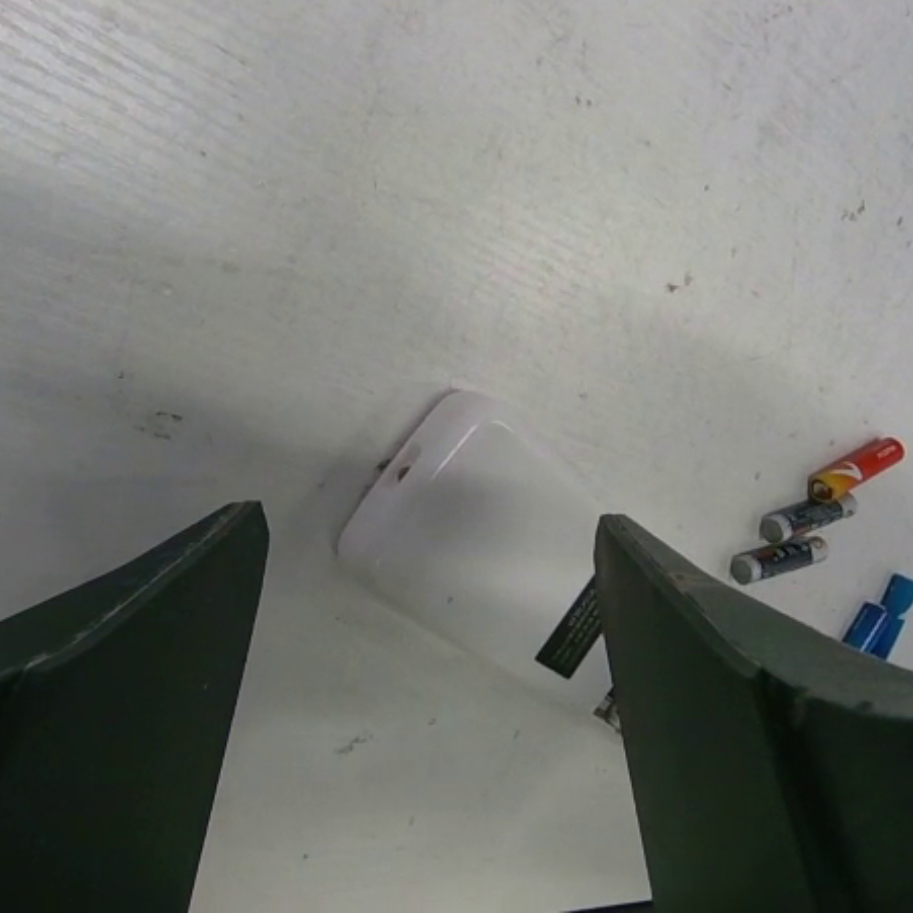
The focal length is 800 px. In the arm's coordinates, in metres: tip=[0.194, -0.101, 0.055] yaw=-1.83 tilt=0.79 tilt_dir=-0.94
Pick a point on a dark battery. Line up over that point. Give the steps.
Dark battery: at (762, 563)
Where the gripper would land: (333, 462)
Offset right in the picture ≈ 0.153 m
Offset up in the picture ≈ -0.061 m
Picture right, in the arm's axes = (cos(yaw), sin(yaw)) = (cos(-1.83), sin(-1.83)) = (-0.256, -0.967)
Picture up, in the arm's axes = (-sin(yaw), cos(yaw)) = (0.967, -0.256)
Move = offset right × picture right + offset up × picture up = 0.153 × (-0.256, -0.967) + (-0.061) × (0.967, -0.256) = (-0.098, -0.132) m
Target = tip + move = (0.194, -0.101) + (-0.098, -0.132) = (0.096, -0.233) m
Distance to move = √((-0.098)² + (-0.132)²) = 0.164 m
Lined up before moving (within 0.02 m)? 0.164 ≥ 0.02, so no
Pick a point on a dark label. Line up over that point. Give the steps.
Dark label: at (575, 630)
Where the gripper would land: (333, 462)
Offset right in the picture ≈ 0.062 m
Offset up in the picture ≈ -0.055 m
Picture right, in the arm's axes = (cos(yaw), sin(yaw)) = (cos(-1.83), sin(-1.83)) = (-0.256, -0.967)
Picture up, in the arm's axes = (-sin(yaw), cos(yaw)) = (0.967, -0.256)
Move = offset right × picture right + offset up × picture up = 0.062 × (-0.256, -0.967) + (-0.055) × (0.967, -0.256) = (-0.069, -0.046) m
Target = tip + move = (0.194, -0.101) + (-0.069, -0.046) = (0.125, -0.147) m
Distance to move = √((-0.069)² + (-0.046)²) = 0.083 m
Lined up before moving (within 0.02 m)? 0.083 ≥ 0.02, so no
